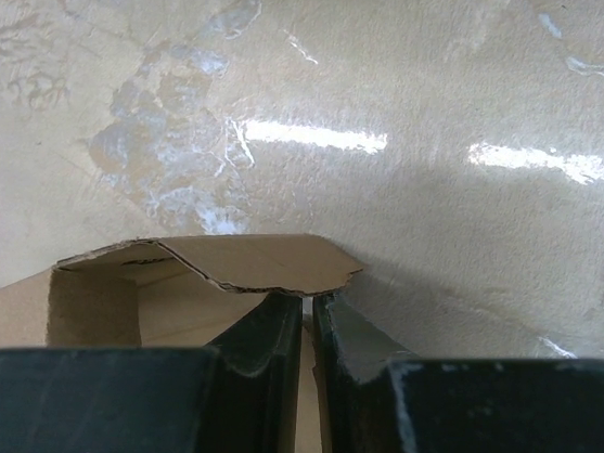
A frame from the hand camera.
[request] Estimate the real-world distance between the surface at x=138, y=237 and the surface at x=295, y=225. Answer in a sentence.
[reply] My estimate is 84 mm.
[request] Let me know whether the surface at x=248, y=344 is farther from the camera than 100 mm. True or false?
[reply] False
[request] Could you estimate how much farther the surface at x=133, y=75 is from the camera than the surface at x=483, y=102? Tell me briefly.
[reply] Something like 65 mm.
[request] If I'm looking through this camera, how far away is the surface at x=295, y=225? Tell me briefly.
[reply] 167 mm from the camera.
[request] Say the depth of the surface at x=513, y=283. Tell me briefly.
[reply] 134 mm from the camera.
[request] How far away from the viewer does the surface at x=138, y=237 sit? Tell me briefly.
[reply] Somewhere near 204 mm.
